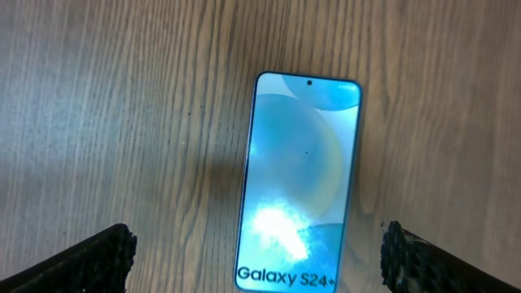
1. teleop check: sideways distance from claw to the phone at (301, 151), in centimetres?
Right by 2.9 centimetres
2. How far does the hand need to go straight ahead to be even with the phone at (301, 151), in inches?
Approx. 3.7 inches
